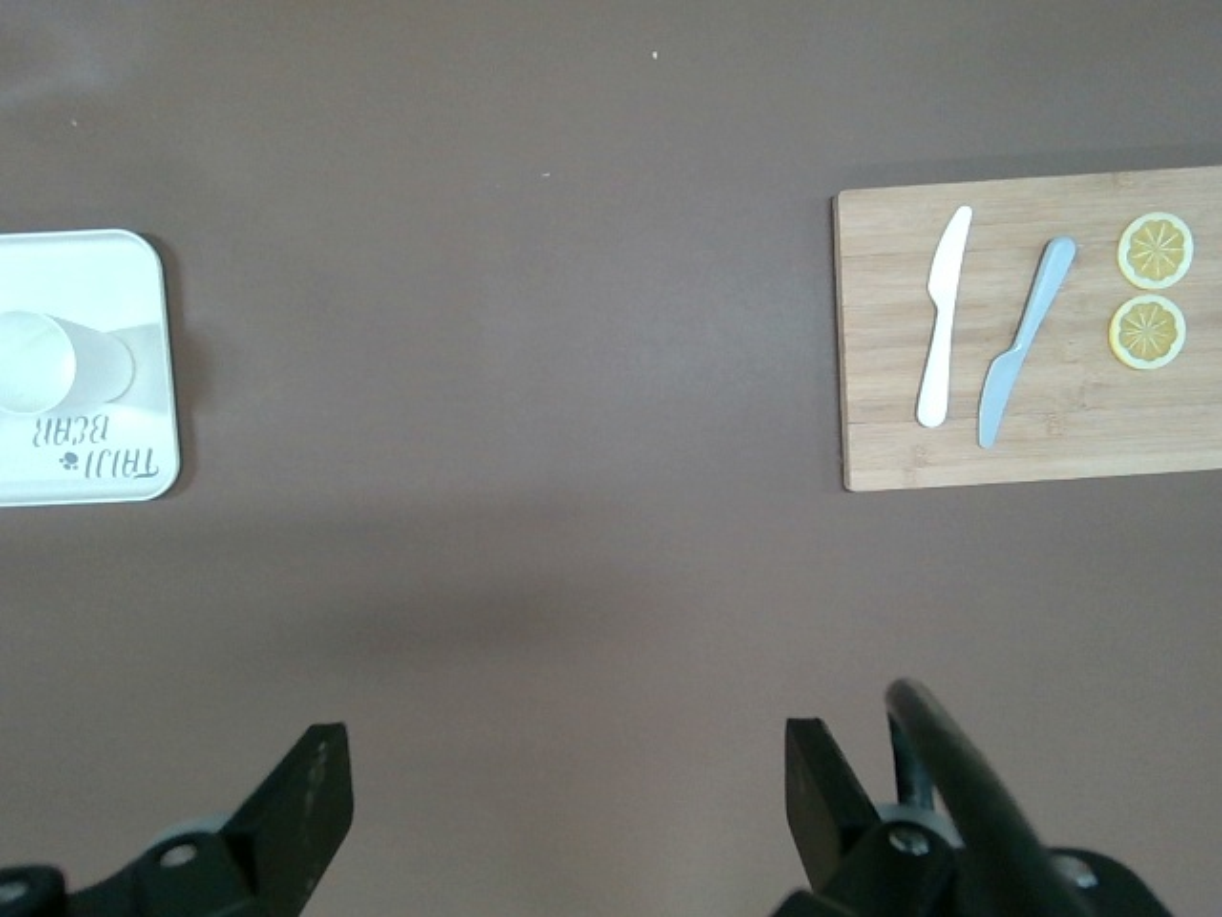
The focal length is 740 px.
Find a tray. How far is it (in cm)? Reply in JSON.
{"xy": [115, 413], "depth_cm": 60.9}
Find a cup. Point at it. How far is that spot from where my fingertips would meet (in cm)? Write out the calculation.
Where the fingertips would meet: at (567, 730), depth ≈ 16.4 cm
Cup: at (48, 362), depth ≈ 58.2 cm
Forward = object depth - fingertip depth = 58.2 - 16.4 = 41.8 cm
Right of the fingertips ≈ -44.1 cm
Down from the fingertips ≈ -13.9 cm
Straight-line distance = √(forward² + right² + down²) = √(41.8² + (-44.1)² + (-13.9)²) = 62.3 cm
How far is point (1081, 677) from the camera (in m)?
0.618
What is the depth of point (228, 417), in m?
0.611
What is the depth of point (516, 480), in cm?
61.2
